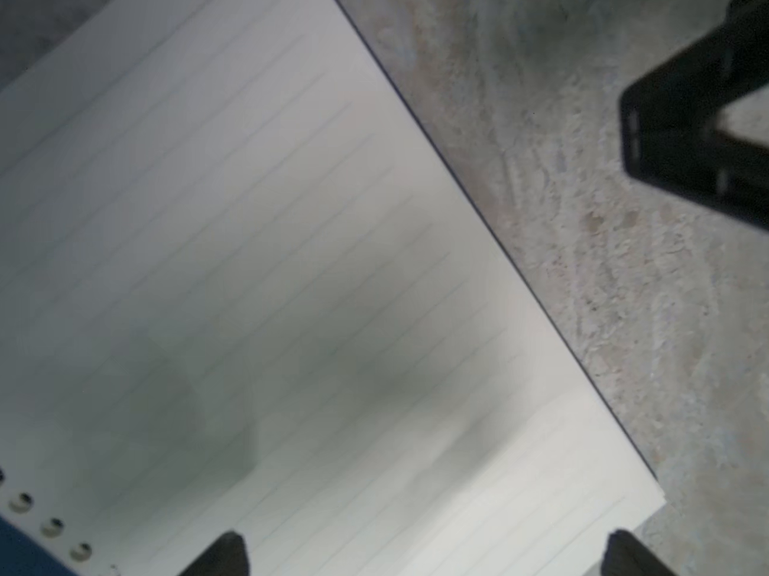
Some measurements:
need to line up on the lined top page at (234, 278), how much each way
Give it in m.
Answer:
left: 0.055, then up: 0.046
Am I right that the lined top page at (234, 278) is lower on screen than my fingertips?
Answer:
no
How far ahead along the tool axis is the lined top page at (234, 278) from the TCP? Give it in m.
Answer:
0.046
